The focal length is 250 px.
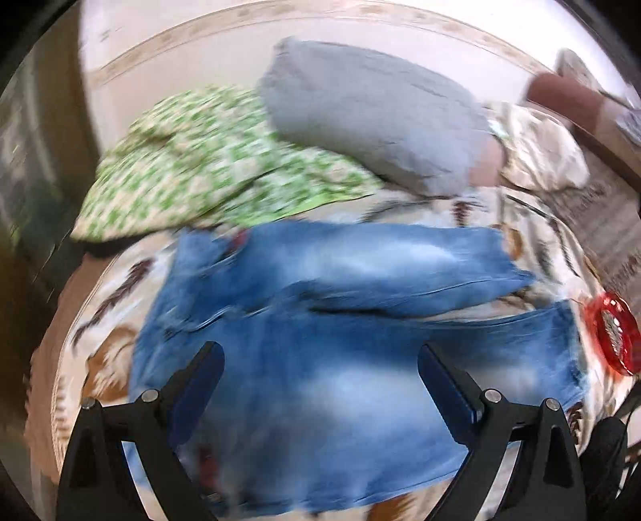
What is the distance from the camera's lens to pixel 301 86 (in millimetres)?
446

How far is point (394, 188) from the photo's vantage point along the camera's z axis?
530 mm

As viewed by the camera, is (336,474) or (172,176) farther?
(172,176)

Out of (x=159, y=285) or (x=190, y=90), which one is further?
(x=190, y=90)

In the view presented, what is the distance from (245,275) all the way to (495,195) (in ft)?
2.243

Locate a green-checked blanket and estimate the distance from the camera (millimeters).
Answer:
(208, 160), 391 millimeters

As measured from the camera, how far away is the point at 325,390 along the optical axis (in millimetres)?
217

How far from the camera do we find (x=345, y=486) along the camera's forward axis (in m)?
0.146

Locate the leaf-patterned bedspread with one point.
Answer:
(532, 225)

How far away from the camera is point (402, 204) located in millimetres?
479

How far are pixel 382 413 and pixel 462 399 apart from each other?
162 mm

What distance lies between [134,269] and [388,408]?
0.452m

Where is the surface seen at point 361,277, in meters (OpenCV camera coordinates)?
(0.053, 0.001, 0.311)

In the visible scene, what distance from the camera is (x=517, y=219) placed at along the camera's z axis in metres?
0.463

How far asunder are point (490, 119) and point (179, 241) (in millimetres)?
898

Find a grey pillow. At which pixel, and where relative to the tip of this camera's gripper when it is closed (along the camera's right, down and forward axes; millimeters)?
[380, 112], offset (129, -380, 298)

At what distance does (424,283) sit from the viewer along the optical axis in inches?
11.95

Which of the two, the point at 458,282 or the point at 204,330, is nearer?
the point at 204,330

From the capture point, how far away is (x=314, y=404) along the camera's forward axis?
204 millimetres

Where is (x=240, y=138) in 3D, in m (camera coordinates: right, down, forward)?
(-0.156, -0.270, 0.413)
